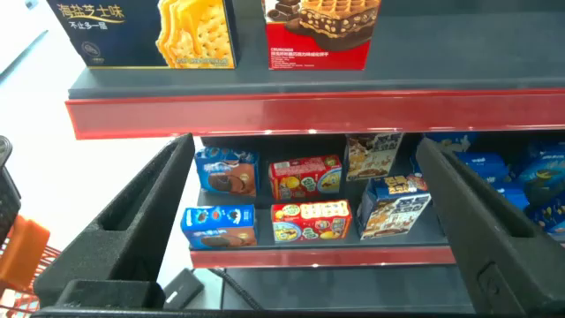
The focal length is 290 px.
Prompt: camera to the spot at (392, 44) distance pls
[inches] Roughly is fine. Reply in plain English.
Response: Looking through the camera, the spot at (392, 44) is about 12in away.

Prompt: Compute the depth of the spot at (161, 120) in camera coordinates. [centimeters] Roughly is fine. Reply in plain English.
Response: The spot at (161, 120) appears at a camera distance of 28cm.

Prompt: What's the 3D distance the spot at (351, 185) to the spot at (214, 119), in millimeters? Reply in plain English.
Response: The straight-line distance between the spot at (351, 185) and the spot at (214, 119) is 484mm.

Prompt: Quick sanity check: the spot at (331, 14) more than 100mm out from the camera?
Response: Yes.

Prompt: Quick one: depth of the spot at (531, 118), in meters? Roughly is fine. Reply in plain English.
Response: The z-distance from the camera to the spot at (531, 118) is 0.28m.

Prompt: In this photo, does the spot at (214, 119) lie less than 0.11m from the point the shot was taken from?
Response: No.

